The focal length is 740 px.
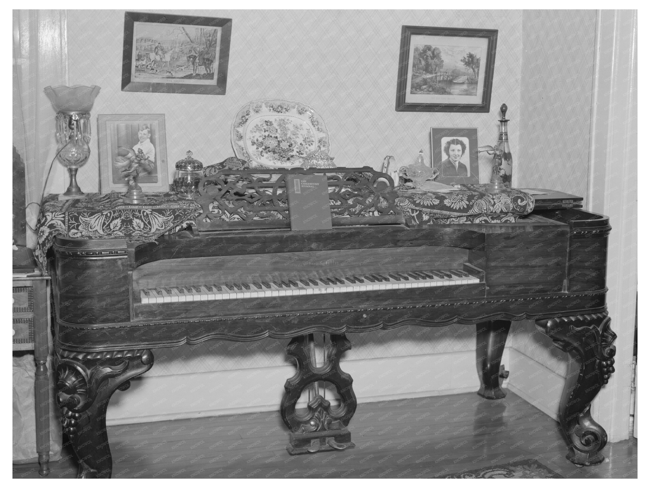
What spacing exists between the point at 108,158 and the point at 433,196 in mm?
1466

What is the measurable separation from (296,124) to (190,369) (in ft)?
4.23

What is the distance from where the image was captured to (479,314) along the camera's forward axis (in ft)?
9.61

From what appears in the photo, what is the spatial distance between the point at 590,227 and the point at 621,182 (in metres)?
0.40

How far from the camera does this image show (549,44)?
3.59 metres

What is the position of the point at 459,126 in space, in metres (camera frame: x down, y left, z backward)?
(-0.60, -0.69, -3.77)

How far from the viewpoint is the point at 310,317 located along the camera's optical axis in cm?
276

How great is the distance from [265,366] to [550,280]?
1477 mm

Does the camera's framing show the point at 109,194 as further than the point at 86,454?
Yes

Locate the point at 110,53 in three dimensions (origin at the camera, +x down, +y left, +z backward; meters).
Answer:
(-0.84, 0.95, -3.28)

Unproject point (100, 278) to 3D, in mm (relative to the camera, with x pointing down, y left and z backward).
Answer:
(118, 760, -2500)

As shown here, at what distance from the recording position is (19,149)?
9.86ft

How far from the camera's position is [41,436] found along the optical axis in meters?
2.99

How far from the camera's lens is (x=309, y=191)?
2814 mm

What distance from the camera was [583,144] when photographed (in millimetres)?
3391

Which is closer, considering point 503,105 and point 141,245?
point 141,245

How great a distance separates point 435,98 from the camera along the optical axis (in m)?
3.70

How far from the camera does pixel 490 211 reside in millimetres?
3000

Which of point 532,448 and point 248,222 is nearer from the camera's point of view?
point 248,222

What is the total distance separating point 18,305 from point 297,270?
3.61 feet

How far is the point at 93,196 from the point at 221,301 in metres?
0.87
